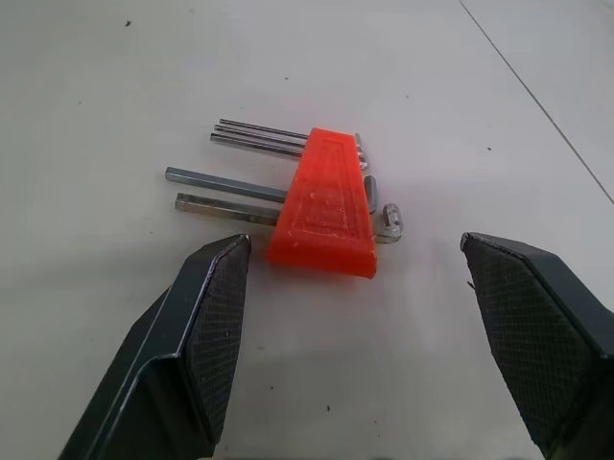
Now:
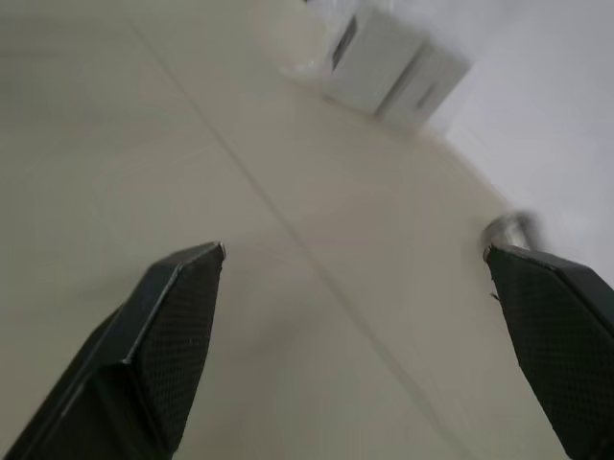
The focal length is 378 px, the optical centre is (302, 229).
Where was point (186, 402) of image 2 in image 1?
on the gripper
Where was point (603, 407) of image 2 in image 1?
on the gripper
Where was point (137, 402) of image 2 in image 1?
on the gripper
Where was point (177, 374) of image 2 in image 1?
on the gripper
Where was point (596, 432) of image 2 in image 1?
on the gripper
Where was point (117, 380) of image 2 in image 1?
on the gripper
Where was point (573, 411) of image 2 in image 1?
on the gripper
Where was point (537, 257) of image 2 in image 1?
on the gripper
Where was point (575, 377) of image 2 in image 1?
on the gripper
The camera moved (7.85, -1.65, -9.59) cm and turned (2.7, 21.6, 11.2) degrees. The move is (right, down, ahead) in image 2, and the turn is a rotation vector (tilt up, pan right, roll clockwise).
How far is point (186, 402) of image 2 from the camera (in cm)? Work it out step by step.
Match in image 1: it moves with the camera, so can't triangulate
Depth ~ 7.4 cm
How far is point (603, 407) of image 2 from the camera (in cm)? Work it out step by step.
Match in image 1: it moves with the camera, so can't triangulate
Depth ~ 6.0 cm
